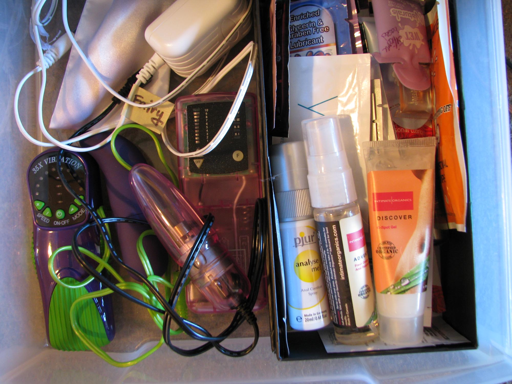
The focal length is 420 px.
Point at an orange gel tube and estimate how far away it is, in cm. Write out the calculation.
Location: (401, 232)
Opposite edges: (400, 344), (401, 140)
Span in the image = √((401 − 400)² + (344 − 140)²) = 204 px
Real span ≈ 10.9 cm
Distance from the camera = focal length × real span ÷ span in the image = 420 × 10.9 ÷ 204 = 22.4 cm
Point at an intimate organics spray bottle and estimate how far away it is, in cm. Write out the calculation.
Location: (340, 232)
Opposite edges: (319, 118), (359, 343)
Span in the image = √((359 − 319)² + (343 − 118)²) = 229 px
Real span ≈ 12.2 cm
Distance from the camera = focal length × real span ÷ span in the image = 420 × 12.2 ÷ 229 = 22.4 cm
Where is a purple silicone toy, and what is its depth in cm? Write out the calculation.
Location: (126, 203)
Opposite edges: (104, 133), (155, 274)
Span in the image = √((155 − 104)² + (274 − 133)²) = 150 px
Real span ≈ 9.4 cm
Distance from the camera = focal length × real span ÷ span in the image = 420 × 9.4 ÷ 150 = 26.3 cm
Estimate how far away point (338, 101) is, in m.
0.26
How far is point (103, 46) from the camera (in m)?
0.27
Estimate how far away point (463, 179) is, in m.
0.22
